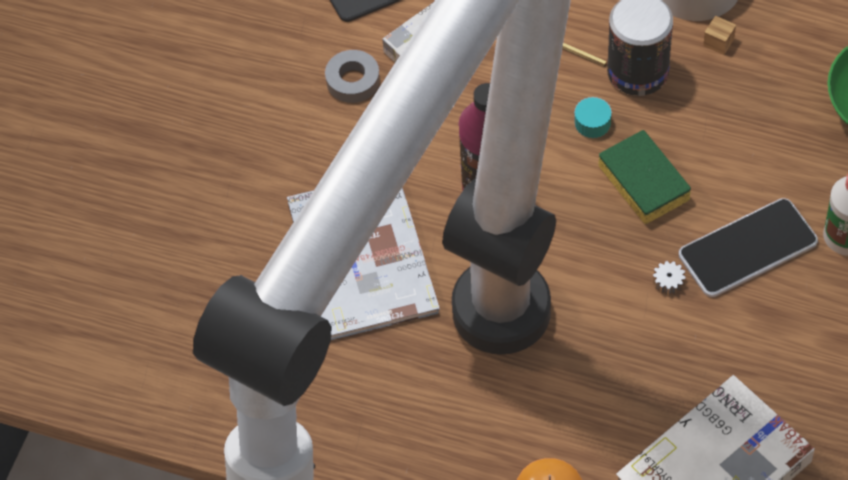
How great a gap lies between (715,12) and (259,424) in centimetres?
98.6

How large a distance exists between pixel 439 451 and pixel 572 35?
0.584 metres

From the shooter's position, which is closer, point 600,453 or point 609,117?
point 600,453

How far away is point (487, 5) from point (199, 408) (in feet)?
2.308

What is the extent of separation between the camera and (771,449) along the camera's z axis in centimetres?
248.5

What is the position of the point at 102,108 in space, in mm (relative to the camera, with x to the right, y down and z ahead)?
(-388, -159, 2797)

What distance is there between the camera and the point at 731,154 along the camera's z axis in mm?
2724

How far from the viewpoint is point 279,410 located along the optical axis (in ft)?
6.827

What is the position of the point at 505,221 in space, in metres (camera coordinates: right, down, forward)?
(0.085, -0.019, 2.420)

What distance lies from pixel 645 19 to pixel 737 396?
0.469 meters

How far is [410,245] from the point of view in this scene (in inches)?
104.84

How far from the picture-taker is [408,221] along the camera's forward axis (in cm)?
268.0

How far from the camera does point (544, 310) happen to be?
2584mm

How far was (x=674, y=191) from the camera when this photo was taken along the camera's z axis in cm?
267.0

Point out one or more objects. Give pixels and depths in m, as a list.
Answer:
- phone (747,247): 2.647 m

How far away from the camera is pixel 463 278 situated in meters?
2.610

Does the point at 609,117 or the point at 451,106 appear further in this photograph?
the point at 609,117

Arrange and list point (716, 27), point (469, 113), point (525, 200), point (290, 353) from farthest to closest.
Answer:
point (716, 27) → point (469, 113) → point (525, 200) → point (290, 353)
